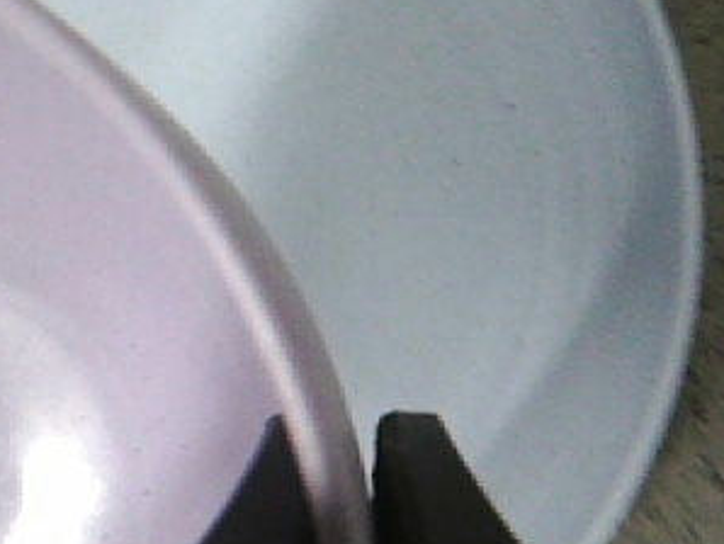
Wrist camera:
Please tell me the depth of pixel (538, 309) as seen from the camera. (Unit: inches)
Its depth is about 9.1 in.
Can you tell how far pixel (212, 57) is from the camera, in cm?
25.7 cm.
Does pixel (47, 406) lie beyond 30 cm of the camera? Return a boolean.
false
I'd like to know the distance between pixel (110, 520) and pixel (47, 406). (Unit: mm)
~17 mm
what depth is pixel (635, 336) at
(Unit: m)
I'd say 0.220 m.
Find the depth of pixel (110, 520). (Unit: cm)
Approximately 15.5 cm.
